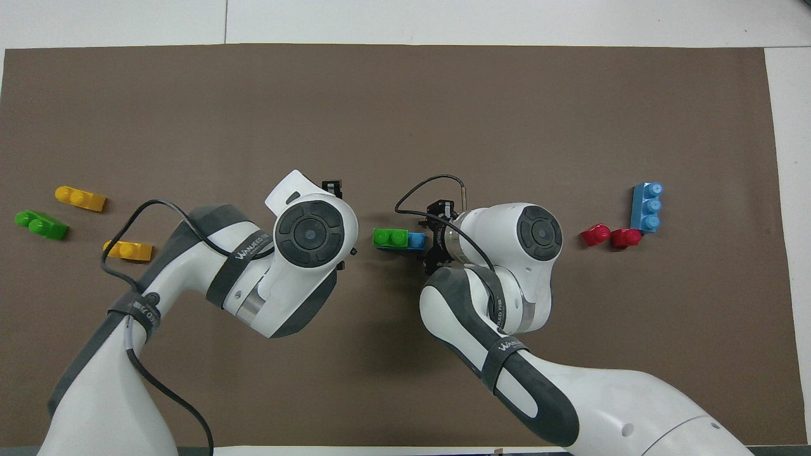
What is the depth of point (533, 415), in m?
0.425
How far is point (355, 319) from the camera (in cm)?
84.2
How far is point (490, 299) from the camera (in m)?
0.530
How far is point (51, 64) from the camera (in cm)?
91.1
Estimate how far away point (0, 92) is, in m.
0.896
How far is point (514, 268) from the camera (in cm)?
56.5
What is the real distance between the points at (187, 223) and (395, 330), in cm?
48.1
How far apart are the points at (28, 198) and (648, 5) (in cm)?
133.7
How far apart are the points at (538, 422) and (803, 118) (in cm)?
91.7
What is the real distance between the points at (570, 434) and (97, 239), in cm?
89.6
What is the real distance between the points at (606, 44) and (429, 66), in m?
0.370
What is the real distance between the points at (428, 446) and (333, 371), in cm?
22.6
